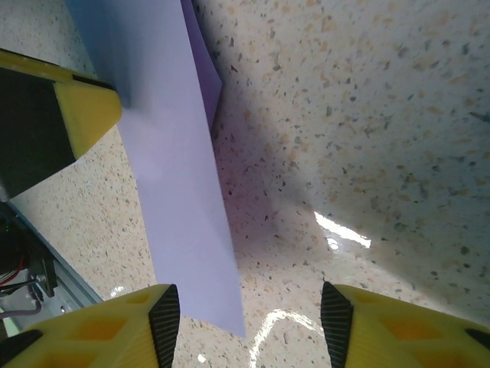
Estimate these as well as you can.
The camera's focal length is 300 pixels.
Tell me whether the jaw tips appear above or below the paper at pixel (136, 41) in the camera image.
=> In the camera image, the jaw tips are below the paper at pixel (136, 41).
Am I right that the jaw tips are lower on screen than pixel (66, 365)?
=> No.
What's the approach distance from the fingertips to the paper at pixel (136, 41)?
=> Looking down the gripper's axis, the fingertips are behind the paper at pixel (136, 41) by 0.106 metres.
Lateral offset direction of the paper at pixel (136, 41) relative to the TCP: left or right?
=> Measured against the claw, the paper at pixel (136, 41) lies left.
